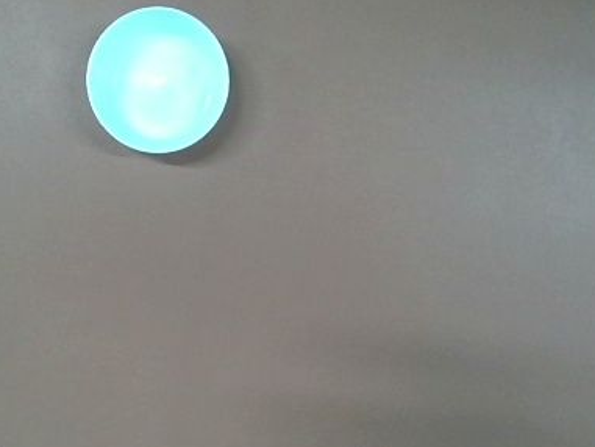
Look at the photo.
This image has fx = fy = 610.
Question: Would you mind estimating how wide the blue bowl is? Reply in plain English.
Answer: Somewhere near 120 mm.

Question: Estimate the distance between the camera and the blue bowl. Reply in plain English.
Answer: 532 mm from the camera.

